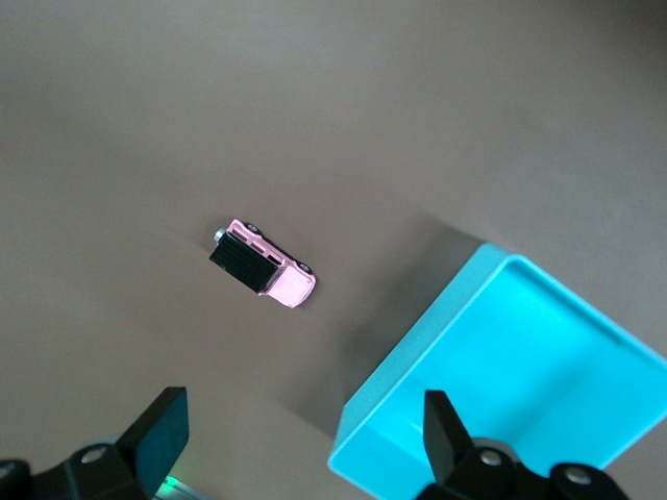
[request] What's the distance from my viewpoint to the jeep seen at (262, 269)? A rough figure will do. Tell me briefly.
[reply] 462mm, roughly.
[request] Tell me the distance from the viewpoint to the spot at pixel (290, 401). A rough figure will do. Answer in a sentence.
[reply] I'd say 563mm.
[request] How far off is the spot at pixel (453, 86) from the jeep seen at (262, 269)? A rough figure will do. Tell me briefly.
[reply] Straight line: 296mm.
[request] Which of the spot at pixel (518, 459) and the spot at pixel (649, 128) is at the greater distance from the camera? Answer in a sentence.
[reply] The spot at pixel (518, 459) lies farther out.
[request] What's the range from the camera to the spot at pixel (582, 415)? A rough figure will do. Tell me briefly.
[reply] Depth: 492mm.
